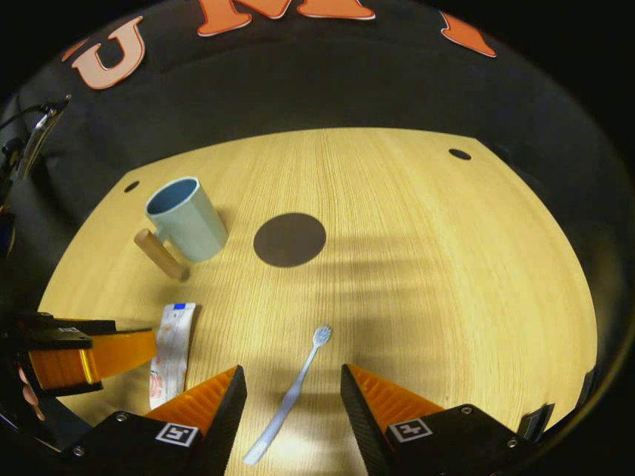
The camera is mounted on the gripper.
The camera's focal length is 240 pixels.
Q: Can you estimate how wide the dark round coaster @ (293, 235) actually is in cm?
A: 8.6 cm
